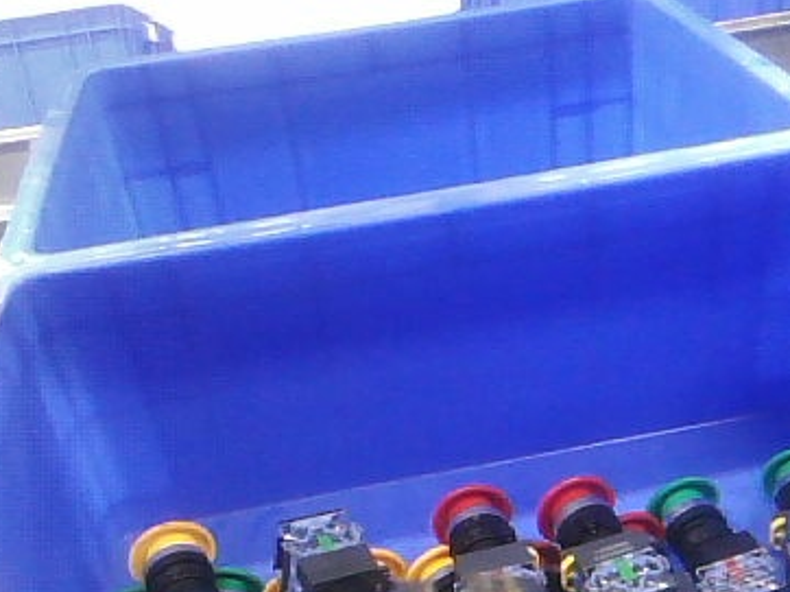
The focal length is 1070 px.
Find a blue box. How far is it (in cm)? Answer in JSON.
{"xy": [186, 143], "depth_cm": 79.1}
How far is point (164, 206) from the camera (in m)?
0.812
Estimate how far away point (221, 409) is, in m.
0.542
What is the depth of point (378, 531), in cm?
55.9
